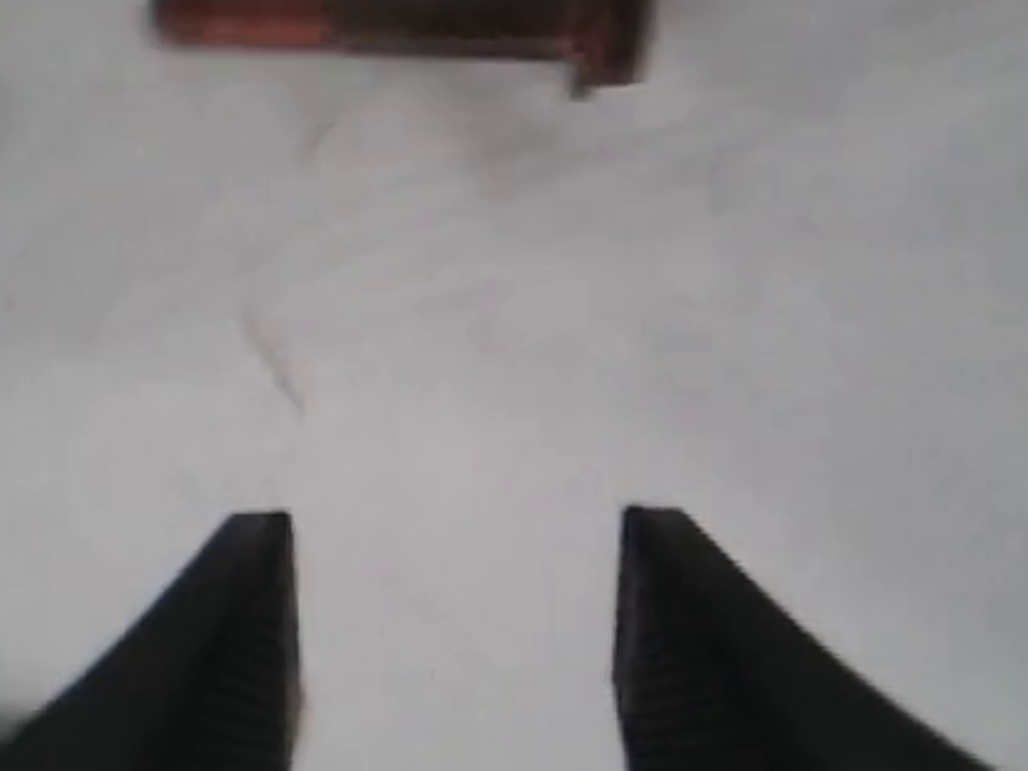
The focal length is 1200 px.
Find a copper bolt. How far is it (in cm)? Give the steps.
Pixel: (400, 8)
Opposite edges: (170, 43), (650, 23)
Size in the image = √((650 - 170)² + (43 - 23)²) = 480 px
Actual size ≈ 7.6 cm
Distance from the camera = focal length · actual size / size in the image = 1200 · 7.6 / 480 = 19.0 cm
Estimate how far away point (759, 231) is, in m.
0.20
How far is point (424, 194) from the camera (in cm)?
20.1
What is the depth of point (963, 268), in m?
0.19
